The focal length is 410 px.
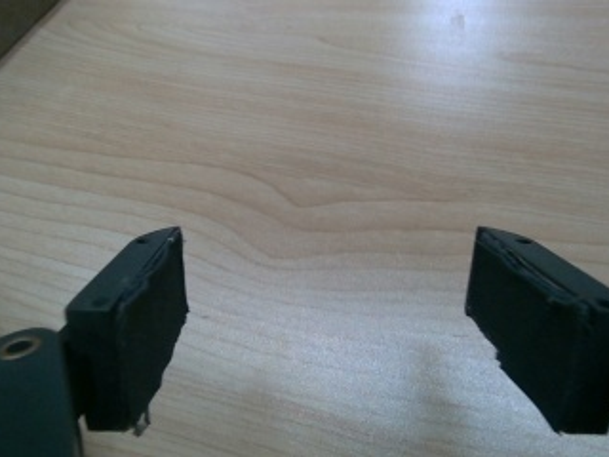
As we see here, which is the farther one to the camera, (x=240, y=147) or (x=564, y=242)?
(x=240, y=147)

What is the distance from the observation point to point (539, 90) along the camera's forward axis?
19.1 centimetres

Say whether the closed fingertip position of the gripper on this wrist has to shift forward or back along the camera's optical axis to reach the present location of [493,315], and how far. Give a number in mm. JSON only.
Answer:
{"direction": "back", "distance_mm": 22}

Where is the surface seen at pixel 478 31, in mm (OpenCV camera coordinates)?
(90, -102, 216)

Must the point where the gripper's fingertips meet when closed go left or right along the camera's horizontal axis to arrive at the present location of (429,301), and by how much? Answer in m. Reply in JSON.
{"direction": "right", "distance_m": 0.038}

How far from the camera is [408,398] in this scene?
0.421 ft

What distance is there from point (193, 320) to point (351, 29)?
0.176 meters

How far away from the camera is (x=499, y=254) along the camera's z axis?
0.088 meters

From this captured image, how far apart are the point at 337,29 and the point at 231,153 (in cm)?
10.0

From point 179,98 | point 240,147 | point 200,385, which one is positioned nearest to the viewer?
point 200,385

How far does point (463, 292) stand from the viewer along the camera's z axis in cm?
14.5

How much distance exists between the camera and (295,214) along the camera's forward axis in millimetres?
167

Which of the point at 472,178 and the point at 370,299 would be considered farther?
the point at 472,178

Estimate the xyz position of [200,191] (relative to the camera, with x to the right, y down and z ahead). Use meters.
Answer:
(-0.045, -0.016, 0.178)

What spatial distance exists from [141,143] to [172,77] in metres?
0.048

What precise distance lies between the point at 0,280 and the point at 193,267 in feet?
0.269

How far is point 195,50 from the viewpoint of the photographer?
0.232 m

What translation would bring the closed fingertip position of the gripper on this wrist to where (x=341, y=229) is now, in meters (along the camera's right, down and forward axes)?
(0.009, -0.008, 0.050)

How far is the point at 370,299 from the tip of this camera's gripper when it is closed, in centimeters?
4.2

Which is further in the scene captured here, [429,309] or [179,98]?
[179,98]

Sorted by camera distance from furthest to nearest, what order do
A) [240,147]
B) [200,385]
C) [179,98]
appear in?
[179,98] → [240,147] → [200,385]

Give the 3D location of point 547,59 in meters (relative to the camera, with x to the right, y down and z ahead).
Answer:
(0.116, -0.080, 0.200)

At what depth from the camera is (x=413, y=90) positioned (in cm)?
19.8

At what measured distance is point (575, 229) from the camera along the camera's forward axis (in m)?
0.154

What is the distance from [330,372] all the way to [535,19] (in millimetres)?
207

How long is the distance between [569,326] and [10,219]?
0.687 feet

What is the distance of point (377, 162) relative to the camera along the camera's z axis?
177 mm
